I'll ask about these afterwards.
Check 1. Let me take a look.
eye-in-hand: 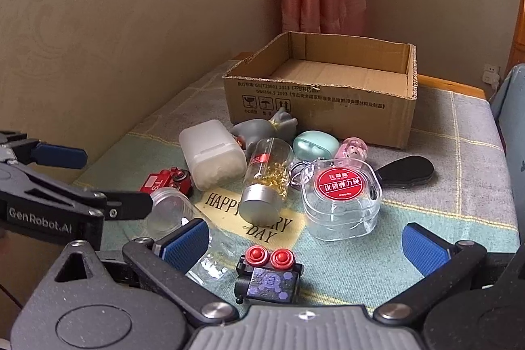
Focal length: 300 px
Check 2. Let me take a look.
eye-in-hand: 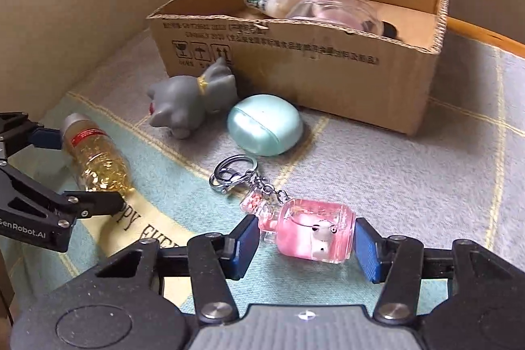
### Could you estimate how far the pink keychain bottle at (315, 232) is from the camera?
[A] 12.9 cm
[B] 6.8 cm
[A] 12.9 cm

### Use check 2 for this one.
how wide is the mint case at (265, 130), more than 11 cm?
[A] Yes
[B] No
[B] No

